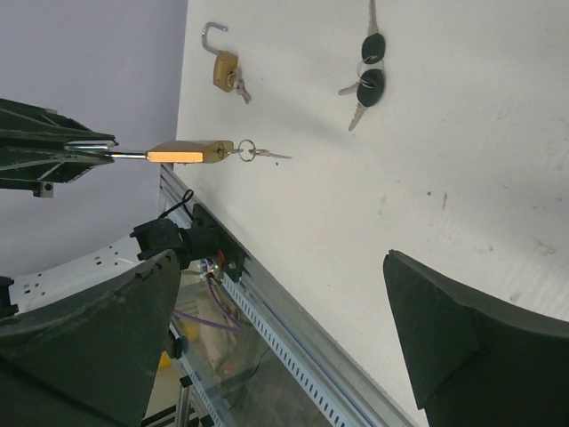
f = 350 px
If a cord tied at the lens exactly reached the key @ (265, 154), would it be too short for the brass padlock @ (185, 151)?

No.

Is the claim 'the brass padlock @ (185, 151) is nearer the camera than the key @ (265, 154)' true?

Yes.

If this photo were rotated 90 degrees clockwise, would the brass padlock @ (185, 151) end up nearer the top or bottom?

Top.

